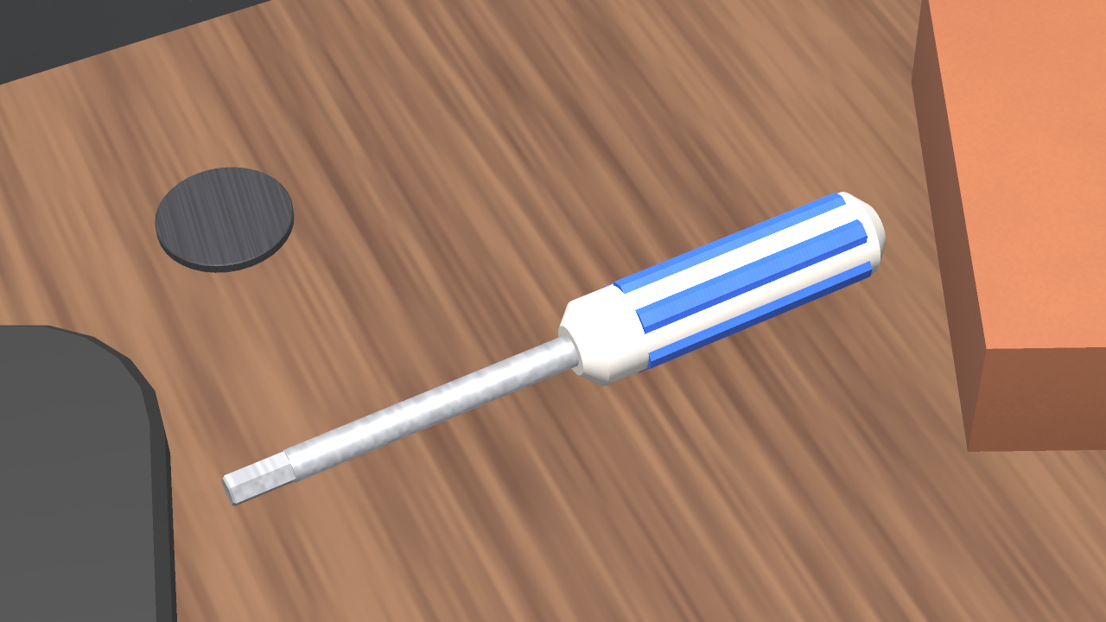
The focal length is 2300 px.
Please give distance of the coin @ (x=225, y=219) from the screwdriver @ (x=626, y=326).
~8 centimetres

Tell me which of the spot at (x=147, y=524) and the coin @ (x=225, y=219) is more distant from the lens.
the coin @ (x=225, y=219)

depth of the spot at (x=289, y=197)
~39 centimetres

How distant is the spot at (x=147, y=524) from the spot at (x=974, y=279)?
~13 centimetres

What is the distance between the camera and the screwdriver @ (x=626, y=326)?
~36 centimetres

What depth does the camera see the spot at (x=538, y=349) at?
~36 centimetres

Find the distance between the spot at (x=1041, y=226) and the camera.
~35 centimetres

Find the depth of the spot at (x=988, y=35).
~38 centimetres

